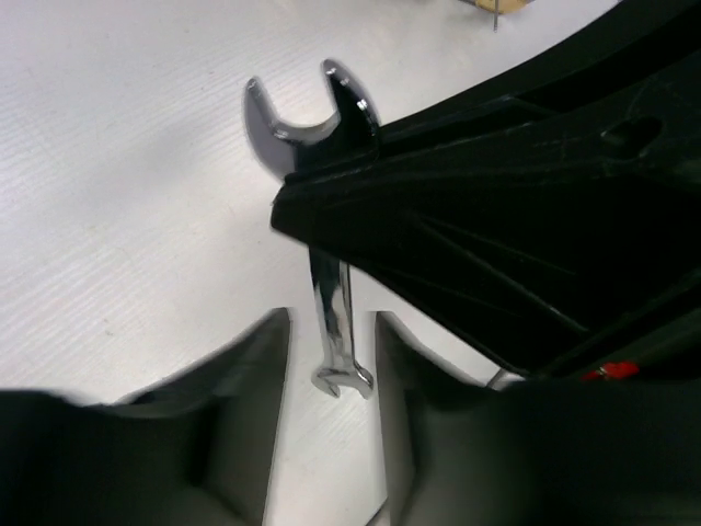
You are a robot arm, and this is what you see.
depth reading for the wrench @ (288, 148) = 99 mm
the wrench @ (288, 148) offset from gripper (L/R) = Left by 8 mm
